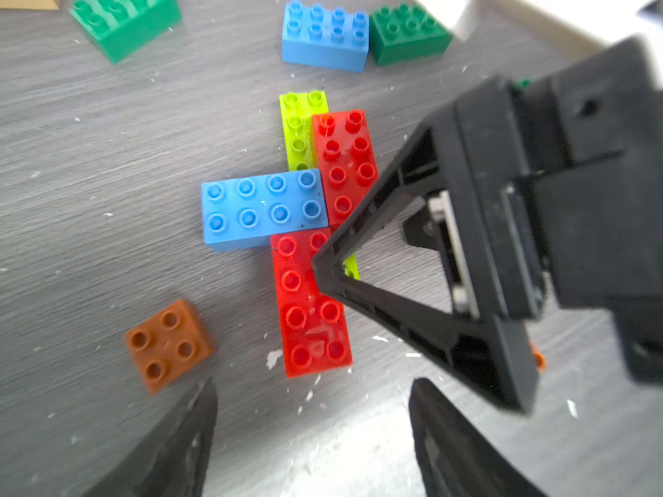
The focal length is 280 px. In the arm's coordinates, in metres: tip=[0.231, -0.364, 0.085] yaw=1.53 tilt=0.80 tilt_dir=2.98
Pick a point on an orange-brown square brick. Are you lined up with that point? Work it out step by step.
Orange-brown square brick: at (168, 344)
Spot straight below the gripper: (297, 380)
Gap right in the image ≈ -0.065 m
Gap up in the image ≈ 0.015 m
Image right, in the arm's axes = (cos(yaw), sin(yaw)) = (cos(1.53), sin(1.53)) = (0.041, 0.999)
Image up, in the arm's axes = (-sin(yaw), cos(yaw)) = (-0.999, 0.041)
Move = gap right × image right + gap up × image up = -0.065 × (0.041, 0.999) + 0.015 × (-0.999, 0.041) = (-0.018, -0.064) m
New position = tip + move = (0.231, -0.364) + (-0.018, -0.064) = (0.213, -0.428) m
Distance to move = √((-0.018)² + (-0.064)²) = 0.066 m
Lined up (within 0.02 m)? 0.066 ≥ 0.02, so no
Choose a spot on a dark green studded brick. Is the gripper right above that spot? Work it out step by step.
Dark green studded brick: at (406, 35)
Spot straight below the gripper: (297, 380)
Gap right in the image ≈ 0.083 m
Gap up in the image ≈ 0.226 m
Image right, in the arm's axes = (cos(yaw), sin(yaw)) = (cos(1.53), sin(1.53)) = (0.041, 0.999)
Image up, in the arm's axes = (-sin(yaw), cos(yaw)) = (-0.999, 0.041)
Move = gap right × image right + gap up × image up = 0.083 × (0.041, 0.999) + 0.226 × (-0.999, 0.041) = (-0.222, 0.092) m
New position = tip + move = (0.231, -0.364) + (-0.222, 0.092) = (0.009, -0.272) m
Distance to move = √((-0.222)² + 0.092²) = 0.240 m
Lined up (within 0.02 m)? 0.240 ≥ 0.02, so no
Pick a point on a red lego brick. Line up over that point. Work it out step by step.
Red lego brick: at (315, 335)
Spot straight below the gripper: (297, 380)
Gap right in the image ≈ 0.008 m
Gap up in the image ≈ 0.018 m
Image right, in the arm's axes = (cos(yaw), sin(yaw)) = (cos(1.53), sin(1.53)) = (0.041, 0.999)
Image up, in the arm's axes = (-sin(yaw), cos(yaw)) = (-0.999, 0.041)
Move = gap right × image right + gap up × image up = 0.008 × (0.041, 0.999) + 0.018 × (-0.999, 0.041) = (-0.018, 0.009) m
New position = tip + move = (0.231, -0.364) + (-0.018, 0.009) = (0.213, -0.355) m
Distance to move = √((-0.018)² + 0.009²) = 0.02012 m
Lined up before moving (within 0.02 m)? 0.02012 ≥ 0.02, so no
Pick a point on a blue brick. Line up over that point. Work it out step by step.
Blue brick: at (326, 37)
Spot straight below the gripper: (297, 380)
Gap right in the image ≈ 0.020 m
Gap up in the image ≈ 0.214 m
Image right, in the arm's axes = (cos(yaw), sin(yaw)) = (cos(1.53), sin(1.53)) = (0.041, 0.999)
Image up, in the arm's axes = (-sin(yaw), cos(yaw)) = (-0.999, 0.041)
Move = gap right × image right + gap up × image up = 0.020 × (0.041, 0.999) + 0.214 × (-0.999, 0.041) = (-0.213, 0.029) m
New position = tip + move = (0.231, -0.364) + (-0.213, 0.029) = (0.018, -0.335) m
Distance to move = √((-0.213)² + 0.029²) = 0.215 m
Lined up before moving (within 0.02 m)? 0.215 ≥ 0.02, so no
